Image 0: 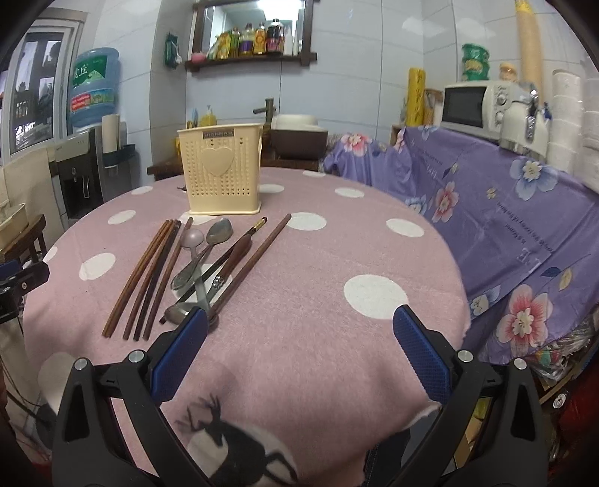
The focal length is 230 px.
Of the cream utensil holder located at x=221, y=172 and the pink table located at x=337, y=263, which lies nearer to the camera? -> the pink table
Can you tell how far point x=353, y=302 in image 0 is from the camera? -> 22.0 centimeters
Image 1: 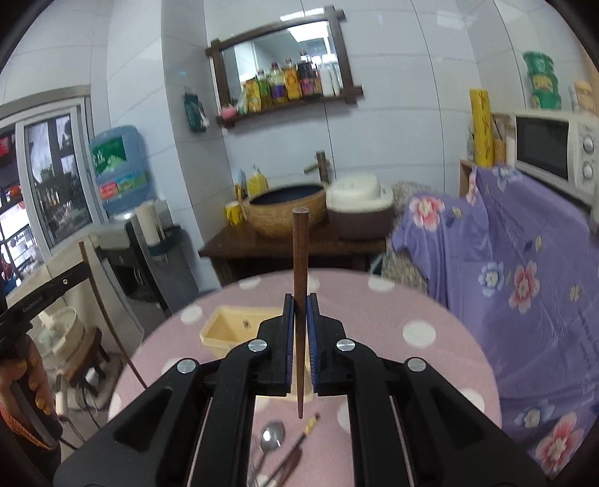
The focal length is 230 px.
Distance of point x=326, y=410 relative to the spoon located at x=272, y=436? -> 9.7 centimeters
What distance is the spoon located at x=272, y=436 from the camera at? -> 25.2 centimeters
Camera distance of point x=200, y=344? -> 46.5 centimeters
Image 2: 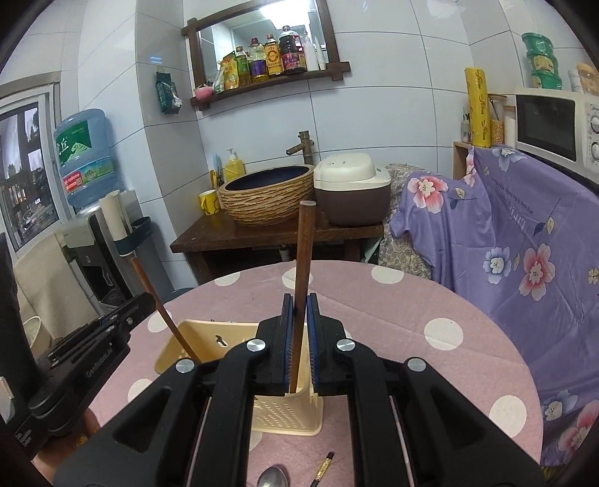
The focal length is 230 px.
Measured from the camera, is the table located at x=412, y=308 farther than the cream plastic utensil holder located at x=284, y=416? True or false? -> true
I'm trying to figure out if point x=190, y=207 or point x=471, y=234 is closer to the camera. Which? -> point x=471, y=234
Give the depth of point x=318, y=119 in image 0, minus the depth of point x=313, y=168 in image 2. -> 35.7 centimeters
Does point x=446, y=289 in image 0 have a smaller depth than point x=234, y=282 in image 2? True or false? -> true
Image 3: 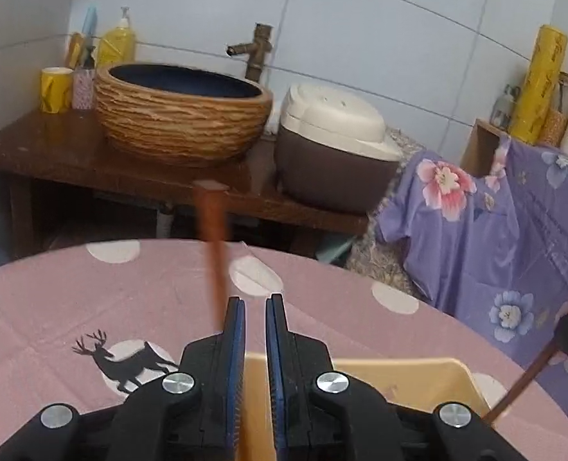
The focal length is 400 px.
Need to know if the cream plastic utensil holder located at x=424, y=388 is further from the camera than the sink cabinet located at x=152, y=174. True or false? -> false
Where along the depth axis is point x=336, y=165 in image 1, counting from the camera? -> 113.6 centimeters
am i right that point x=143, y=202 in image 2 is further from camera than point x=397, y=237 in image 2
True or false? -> true
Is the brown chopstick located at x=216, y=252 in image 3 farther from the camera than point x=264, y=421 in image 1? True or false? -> false
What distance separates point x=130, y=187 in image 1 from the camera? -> 78.9 centimeters
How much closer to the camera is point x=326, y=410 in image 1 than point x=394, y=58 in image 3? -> 74.8 centimeters
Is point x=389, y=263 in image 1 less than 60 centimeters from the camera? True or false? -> false
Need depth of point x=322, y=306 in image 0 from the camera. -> 21.5 centimeters
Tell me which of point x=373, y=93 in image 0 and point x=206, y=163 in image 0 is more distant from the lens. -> point x=373, y=93 in image 0
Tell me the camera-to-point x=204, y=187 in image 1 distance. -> 104.5 centimeters
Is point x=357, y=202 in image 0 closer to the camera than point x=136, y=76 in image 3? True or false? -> true
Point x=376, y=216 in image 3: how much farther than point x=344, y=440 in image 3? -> 70.0 centimeters
